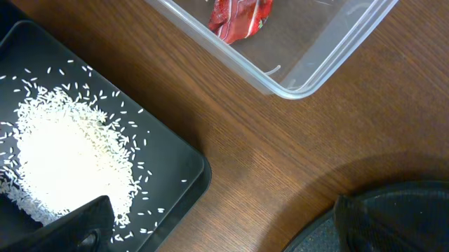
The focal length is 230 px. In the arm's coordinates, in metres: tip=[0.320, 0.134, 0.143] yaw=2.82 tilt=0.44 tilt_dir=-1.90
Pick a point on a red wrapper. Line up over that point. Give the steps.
Red wrapper: at (239, 17)
Going straight down, the gripper lands at: (224, 155)
Offset right in the image ≈ 0.014 m
Offset up in the image ≈ 0.136 m
Image right, in the arm's axes = (cos(yaw), sin(yaw)) = (cos(2.82), sin(2.82)) = (-0.949, 0.316)
Image up, in the arm's axes = (-sin(yaw), cos(yaw)) = (-0.316, -0.949)
Move = offset right * image right + offset up * image up = 0.014 * (-0.949, 0.316) + 0.136 * (-0.316, -0.949) = (-0.056, -0.125) m
New position = tip + move = (0.320, 0.134) + (-0.056, -0.125) = (0.264, 0.009) m
Length of the move = sqrt((-0.056)^2 + (-0.125)^2) = 0.137 m
Lined up before the move (within 0.02 m)? 0.137 >= 0.02, so no
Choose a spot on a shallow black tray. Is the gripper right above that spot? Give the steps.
Shallow black tray: at (31, 51)
Going straight down, the gripper lands at: (224, 155)
Offset right in the image ≈ -0.201 m
Offset up in the image ≈ 0.108 m
Image right, in the arm's axes = (cos(yaw), sin(yaw)) = (cos(2.82), sin(2.82)) = (-0.949, 0.316)
Image up, in the arm's axes = (-sin(yaw), cos(yaw)) = (-0.316, -0.949)
Move = offset right * image right + offset up * image up = -0.201 * (-0.949, 0.316) + 0.108 * (-0.316, -0.949) = (0.157, -0.166) m
New position = tip + move = (0.320, 0.134) + (0.157, -0.166) = (0.477, -0.032) m
Length of the move = sqrt(0.157^2 + (-0.166)^2) = 0.228 m
Lined up (within 0.02 m)? 0.228 >= 0.02, so no
